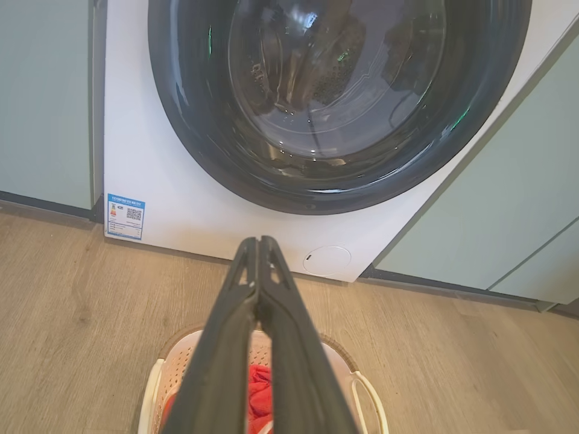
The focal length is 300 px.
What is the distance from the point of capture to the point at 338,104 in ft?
1.512

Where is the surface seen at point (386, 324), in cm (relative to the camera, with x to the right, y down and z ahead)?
(23.2, 25.8, 73.2)

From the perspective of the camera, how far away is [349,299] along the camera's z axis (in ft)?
2.431

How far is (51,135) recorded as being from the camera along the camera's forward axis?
16.38 inches

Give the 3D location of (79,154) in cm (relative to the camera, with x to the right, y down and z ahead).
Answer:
(-33.7, -10.1, 44.4)

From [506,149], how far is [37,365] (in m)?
0.846

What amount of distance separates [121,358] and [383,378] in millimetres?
497

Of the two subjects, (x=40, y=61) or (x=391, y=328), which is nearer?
(x=40, y=61)

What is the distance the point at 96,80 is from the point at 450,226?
71.7 cm

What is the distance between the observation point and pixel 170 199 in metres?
0.514

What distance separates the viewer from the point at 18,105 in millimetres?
379

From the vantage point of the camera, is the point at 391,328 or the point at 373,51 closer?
the point at 373,51

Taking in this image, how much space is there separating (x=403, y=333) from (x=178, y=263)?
0.554m

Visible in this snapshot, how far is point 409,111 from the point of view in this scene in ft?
1.475

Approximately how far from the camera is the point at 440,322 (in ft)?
2.679

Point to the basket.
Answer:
(170, 367)

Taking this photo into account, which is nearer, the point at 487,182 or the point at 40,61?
the point at 40,61

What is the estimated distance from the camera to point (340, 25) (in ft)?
1.273
